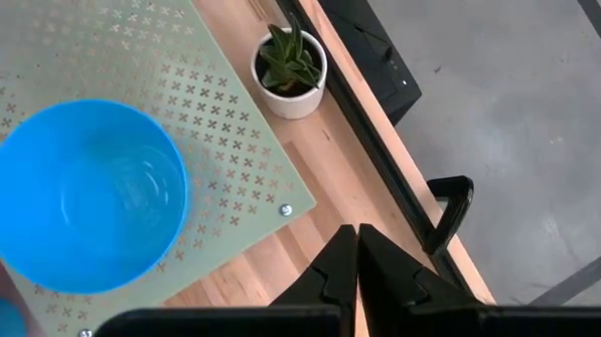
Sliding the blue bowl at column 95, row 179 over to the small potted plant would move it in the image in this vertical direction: up.
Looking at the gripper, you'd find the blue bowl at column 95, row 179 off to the left in this shot.
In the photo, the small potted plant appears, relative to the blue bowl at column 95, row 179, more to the right.
